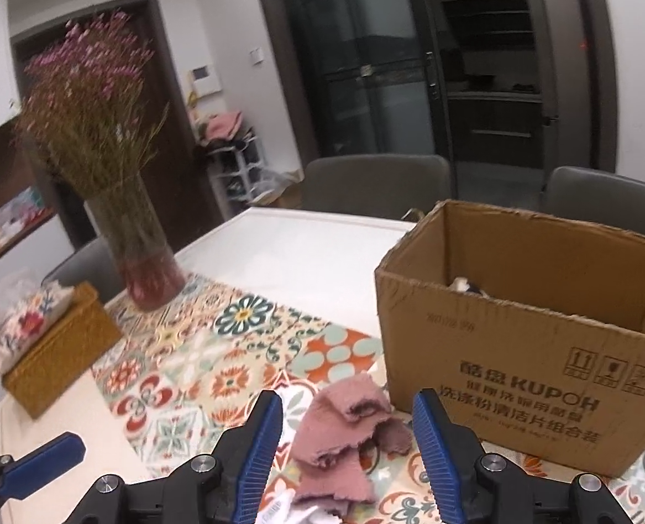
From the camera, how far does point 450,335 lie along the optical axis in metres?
0.205

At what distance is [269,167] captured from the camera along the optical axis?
205.2 cm

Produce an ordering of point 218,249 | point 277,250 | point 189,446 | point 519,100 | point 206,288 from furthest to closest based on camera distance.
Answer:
point 519,100
point 218,249
point 277,250
point 206,288
point 189,446

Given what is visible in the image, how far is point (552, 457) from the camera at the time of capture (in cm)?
19.2

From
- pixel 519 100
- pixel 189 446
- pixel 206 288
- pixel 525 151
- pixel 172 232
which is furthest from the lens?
pixel 525 151

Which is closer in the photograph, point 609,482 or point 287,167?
point 609,482

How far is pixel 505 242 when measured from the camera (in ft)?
0.953

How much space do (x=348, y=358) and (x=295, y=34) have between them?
1810 millimetres

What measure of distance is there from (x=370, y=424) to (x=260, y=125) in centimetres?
197.7

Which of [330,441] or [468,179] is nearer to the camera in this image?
[330,441]

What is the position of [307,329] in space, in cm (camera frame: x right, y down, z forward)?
(-2.0, 8.7, 43.6)

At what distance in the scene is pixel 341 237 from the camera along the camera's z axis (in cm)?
64.9

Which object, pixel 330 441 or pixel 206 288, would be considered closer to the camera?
pixel 330 441

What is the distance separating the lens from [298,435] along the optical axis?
276mm

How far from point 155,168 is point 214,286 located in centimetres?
158.0

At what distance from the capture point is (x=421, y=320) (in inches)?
8.49

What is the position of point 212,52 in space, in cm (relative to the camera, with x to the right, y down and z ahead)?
(-72.3, -138.0, 183.0)

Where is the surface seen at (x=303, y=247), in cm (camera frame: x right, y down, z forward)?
(-3.6, -2.8, 65.0)

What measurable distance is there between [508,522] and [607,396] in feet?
0.539

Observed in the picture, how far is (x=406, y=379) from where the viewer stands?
25.7 centimetres

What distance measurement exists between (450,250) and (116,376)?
0.504 metres

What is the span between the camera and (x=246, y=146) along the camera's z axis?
1897 millimetres

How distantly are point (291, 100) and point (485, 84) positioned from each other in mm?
2276
